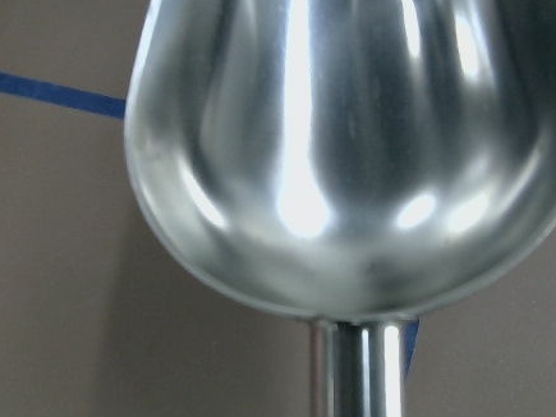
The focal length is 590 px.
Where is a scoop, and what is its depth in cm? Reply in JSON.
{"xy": [362, 118], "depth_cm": 14.2}
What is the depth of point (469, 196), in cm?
13.9
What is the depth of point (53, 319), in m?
0.300
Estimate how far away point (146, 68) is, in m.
0.146
